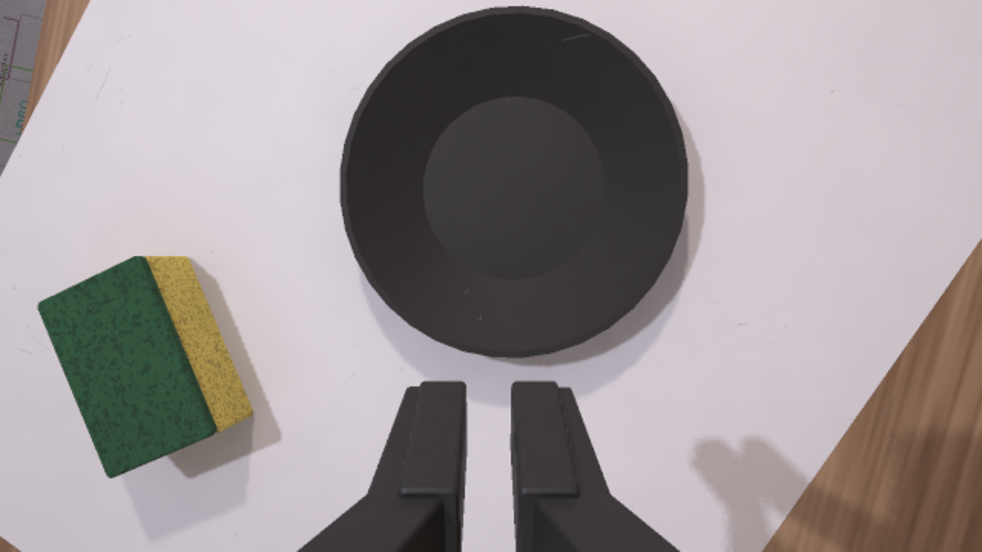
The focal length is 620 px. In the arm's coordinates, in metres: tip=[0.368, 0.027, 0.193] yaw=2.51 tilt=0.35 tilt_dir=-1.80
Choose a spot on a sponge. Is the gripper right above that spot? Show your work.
Sponge: at (144, 361)
Where the gripper would land: (539, 324)
Error right in the image ≈ -0.170 m
Error up in the image ≈ -0.017 m
Image right, in the arm's axes = (cos(yaw), sin(yaw)) = (cos(2.51), sin(2.51)) = (-0.807, 0.590)
Image up, in the arm's axes = (-sin(yaw), cos(yaw)) = (-0.590, -0.807)
Move = error right * image right + error up * image up = -0.170 * (-0.807, 0.590) + (-0.017) * (-0.590, -0.807) = (0.147, -0.087) m
Target = tip + move = (0.368, 0.027) + (0.147, -0.087) = (0.515, -0.060) m
Distance to move = sqrt(0.147^2 + (-0.087)^2) = 0.171 m
Lined up (within 0.02 m)? 0.171 >= 0.02, so no
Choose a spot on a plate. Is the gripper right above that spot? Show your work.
Plate: at (513, 181)
Where the gripper would land: (539, 324)
Error right in the image ≈ -0.013 m
Error up in the image ≈ 0.062 m
Image right, in the arm's axes = (cos(yaw), sin(yaw)) = (cos(2.51), sin(2.51)) = (-0.807, 0.590)
Image up, in the arm's axes = (-sin(yaw), cos(yaw)) = (-0.590, -0.807)
Move = error right * image right + error up * image up = -0.013 * (-0.807, 0.590) + 0.062 * (-0.590, -0.807) = (-0.026, -0.058) m
Target = tip + move = (0.368, 0.027) + (-0.026, -0.058) = (0.342, -0.031) m
Distance to move = sqrt((-0.026)^2 + (-0.058)^2) = 0.064 m
Lined up (within 0.02 m)? 0.064 >= 0.02, so no
